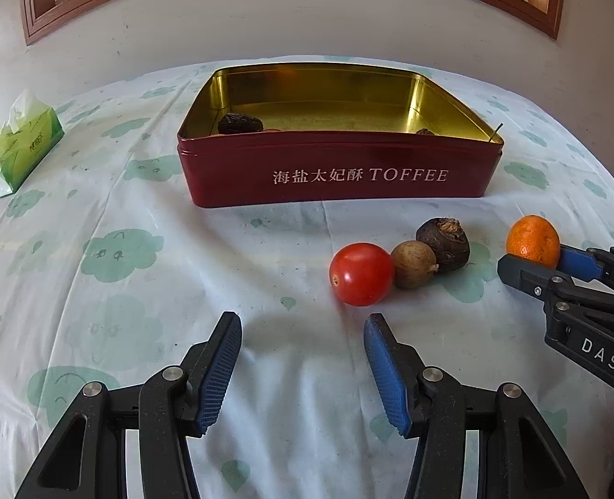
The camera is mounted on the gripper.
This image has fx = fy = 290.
farther object (the spot at (271,45) | the dark wrinkled fruit near (443,242)) ... spot at (271,45)
farther object (the small tan round fruit near (413,265) | the spot at (228,438)) ... small tan round fruit near (413,265)
farther object (the spot at (298,127) | the spot at (221,379)) ... spot at (298,127)
farther object (the spot at (110,39) | the tomato near (361,274)) ... spot at (110,39)
farther object (the spot at (126,82) | the spot at (371,274)) ... spot at (126,82)
distance between the small tan round fruit near (413,265) and the dark wrinkled fruit near (443,242) (centimeters) ... 2.8
